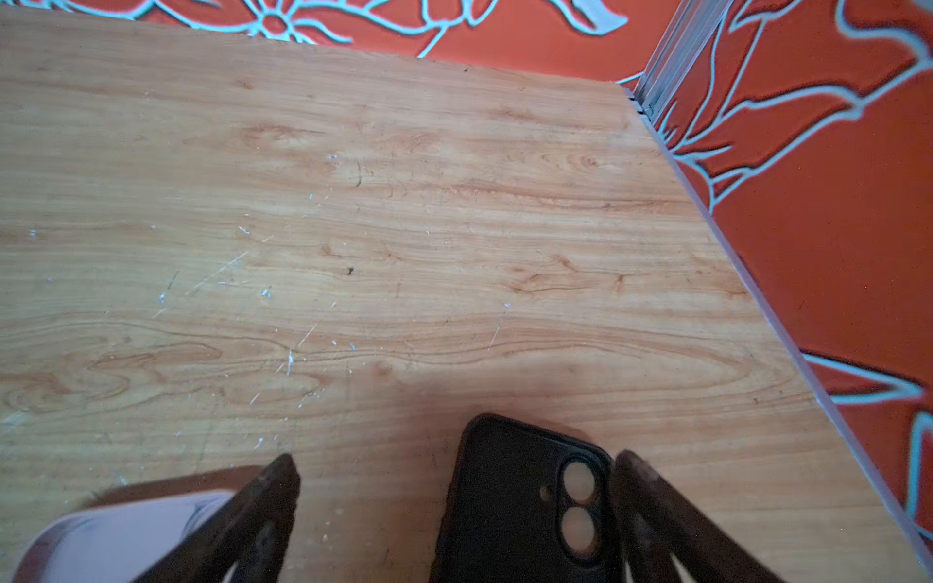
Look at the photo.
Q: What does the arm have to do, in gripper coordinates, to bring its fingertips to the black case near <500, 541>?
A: 1.8 cm to the right / 6.5 cm down / 1.6 cm forward
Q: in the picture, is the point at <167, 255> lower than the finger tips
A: no
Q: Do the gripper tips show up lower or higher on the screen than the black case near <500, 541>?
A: higher
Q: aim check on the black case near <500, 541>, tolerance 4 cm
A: no
